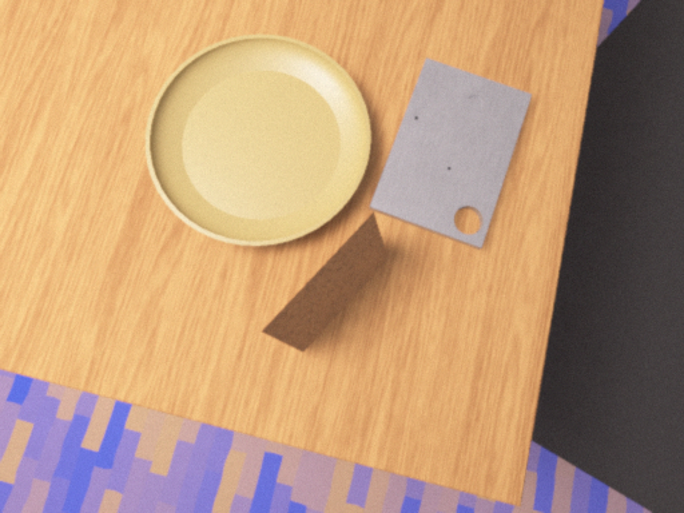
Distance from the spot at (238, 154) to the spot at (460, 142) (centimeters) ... 26.2
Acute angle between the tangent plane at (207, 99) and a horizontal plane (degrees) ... 2
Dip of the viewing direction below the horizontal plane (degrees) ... 81
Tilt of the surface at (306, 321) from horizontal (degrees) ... 72
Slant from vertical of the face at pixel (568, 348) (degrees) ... 0
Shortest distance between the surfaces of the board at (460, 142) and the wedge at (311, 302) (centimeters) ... 3.3
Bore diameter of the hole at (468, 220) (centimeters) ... 3.4
